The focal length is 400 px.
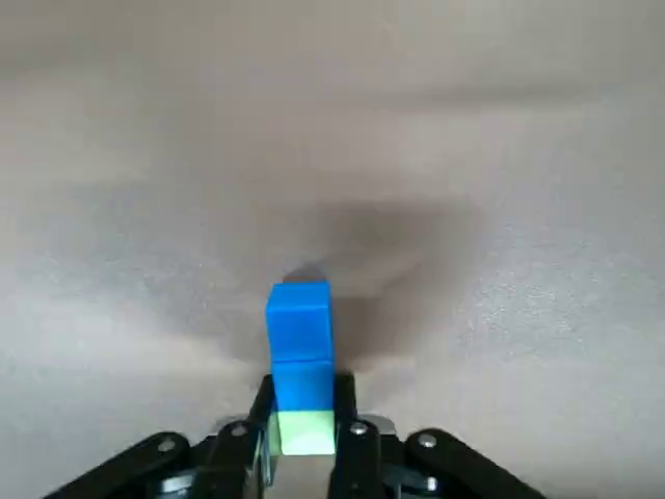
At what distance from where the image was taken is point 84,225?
0.476 ft

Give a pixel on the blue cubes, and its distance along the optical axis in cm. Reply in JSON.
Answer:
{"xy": [301, 334], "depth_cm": 12.2}

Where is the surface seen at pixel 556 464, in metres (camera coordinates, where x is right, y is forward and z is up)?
(0.086, 0.154, -0.082)

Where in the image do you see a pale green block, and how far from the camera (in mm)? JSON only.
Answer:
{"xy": [308, 431], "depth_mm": 132}

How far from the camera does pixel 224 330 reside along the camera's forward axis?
152 millimetres

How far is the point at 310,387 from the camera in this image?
0.128 m

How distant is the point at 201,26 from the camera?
120 millimetres

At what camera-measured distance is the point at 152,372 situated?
0.530ft

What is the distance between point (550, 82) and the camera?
0.375 ft

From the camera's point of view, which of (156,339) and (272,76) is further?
(156,339)

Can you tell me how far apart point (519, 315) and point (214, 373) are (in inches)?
4.55

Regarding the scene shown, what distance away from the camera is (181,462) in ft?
0.332

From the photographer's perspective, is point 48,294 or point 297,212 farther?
point 48,294

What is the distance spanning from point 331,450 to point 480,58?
0.130 m

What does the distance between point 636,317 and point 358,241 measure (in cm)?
9.6

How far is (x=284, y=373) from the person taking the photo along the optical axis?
0.415ft

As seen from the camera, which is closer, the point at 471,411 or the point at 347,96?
the point at 347,96

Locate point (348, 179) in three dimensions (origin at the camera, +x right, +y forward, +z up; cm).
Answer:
(0.5, 13.0, 2.3)

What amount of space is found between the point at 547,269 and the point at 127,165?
0.475 feet
